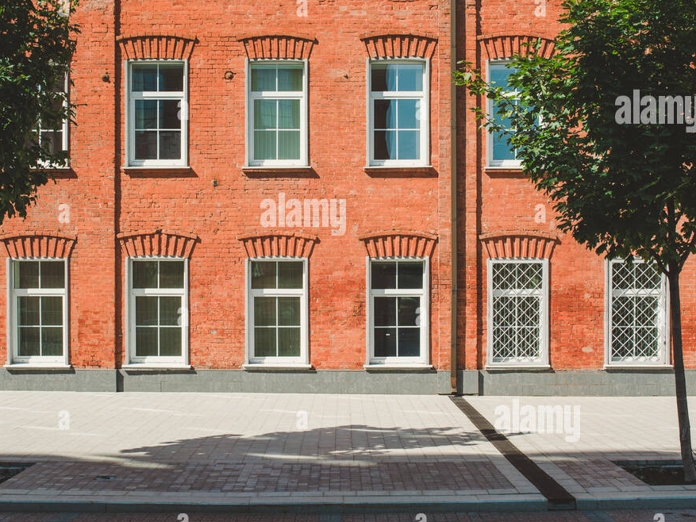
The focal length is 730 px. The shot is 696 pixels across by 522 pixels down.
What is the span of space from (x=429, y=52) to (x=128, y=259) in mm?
6995

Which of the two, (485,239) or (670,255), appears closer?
(670,255)

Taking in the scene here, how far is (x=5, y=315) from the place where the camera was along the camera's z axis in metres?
13.6

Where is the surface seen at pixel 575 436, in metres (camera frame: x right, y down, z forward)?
(3.07, 2.38, 10.15)

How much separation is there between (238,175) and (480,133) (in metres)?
4.66

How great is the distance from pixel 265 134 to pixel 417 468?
25.7 feet

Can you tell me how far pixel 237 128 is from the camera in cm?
1384

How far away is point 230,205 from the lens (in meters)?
13.8

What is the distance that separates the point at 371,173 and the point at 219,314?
12.9 feet

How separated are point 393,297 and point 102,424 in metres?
5.90

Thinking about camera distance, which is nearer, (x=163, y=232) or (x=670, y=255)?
(x=670, y=255)

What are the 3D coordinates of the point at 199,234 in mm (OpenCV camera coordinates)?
(-2831, -507, 13791)

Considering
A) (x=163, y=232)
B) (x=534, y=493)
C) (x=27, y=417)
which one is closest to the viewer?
(x=534, y=493)

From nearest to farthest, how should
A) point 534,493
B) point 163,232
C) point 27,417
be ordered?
1. point 534,493
2. point 27,417
3. point 163,232

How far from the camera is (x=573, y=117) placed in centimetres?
846

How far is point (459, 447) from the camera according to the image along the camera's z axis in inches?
371

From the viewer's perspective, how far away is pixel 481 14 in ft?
46.4

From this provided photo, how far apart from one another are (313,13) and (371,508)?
9940mm

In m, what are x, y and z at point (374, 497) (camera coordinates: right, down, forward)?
(0.26, 2.30, 7.17)

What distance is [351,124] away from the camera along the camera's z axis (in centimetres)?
1393

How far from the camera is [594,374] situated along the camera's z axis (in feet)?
46.4

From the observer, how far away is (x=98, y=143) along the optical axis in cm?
1368
